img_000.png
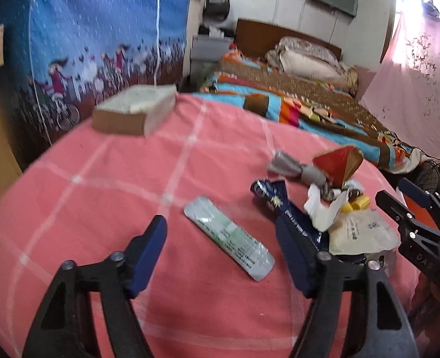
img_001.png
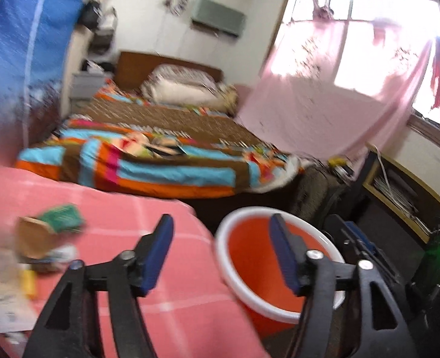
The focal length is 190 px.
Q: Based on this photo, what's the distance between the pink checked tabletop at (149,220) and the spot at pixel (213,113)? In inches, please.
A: 68.1 inches
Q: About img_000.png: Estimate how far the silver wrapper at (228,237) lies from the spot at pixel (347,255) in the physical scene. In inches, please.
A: 3.7 inches
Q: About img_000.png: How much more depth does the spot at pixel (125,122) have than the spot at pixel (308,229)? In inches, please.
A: 2.7 inches
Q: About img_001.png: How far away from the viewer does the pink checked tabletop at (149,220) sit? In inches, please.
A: 9.8 inches
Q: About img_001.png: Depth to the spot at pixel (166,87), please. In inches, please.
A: 64.3 inches
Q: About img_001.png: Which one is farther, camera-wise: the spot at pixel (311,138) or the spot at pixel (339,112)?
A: The spot at pixel (311,138)
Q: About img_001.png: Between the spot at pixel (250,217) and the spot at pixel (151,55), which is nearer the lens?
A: The spot at pixel (250,217)
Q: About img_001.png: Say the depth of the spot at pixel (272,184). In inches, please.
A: 28.8 inches
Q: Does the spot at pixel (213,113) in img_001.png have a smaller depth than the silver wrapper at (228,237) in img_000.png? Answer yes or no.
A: No
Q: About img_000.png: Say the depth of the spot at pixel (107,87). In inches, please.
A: 24.1 inches
